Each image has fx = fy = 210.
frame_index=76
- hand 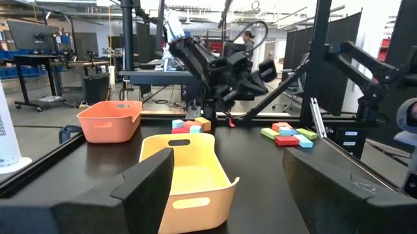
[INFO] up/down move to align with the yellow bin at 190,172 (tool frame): Down: 21 cm
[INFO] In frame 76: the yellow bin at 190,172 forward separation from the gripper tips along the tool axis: 29 cm
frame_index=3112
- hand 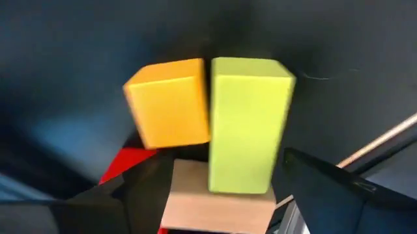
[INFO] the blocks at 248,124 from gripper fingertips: 4 cm
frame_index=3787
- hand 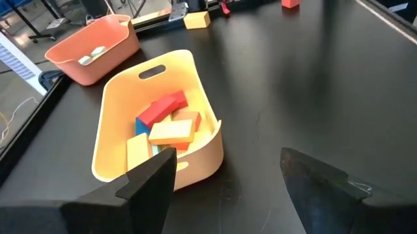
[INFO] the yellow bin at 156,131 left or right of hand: Left
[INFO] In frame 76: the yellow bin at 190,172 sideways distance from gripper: Left: 6 cm
